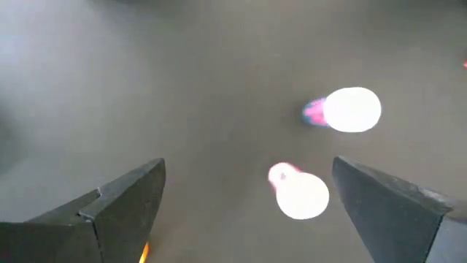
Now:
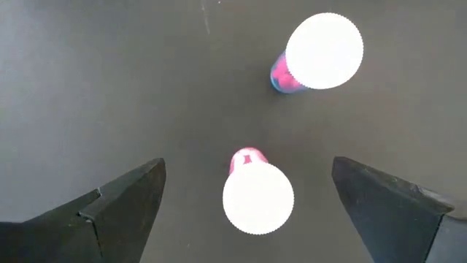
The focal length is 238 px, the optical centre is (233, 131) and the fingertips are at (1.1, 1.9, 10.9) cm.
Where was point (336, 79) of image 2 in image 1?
[357, 127]
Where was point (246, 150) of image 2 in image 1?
[281, 165]
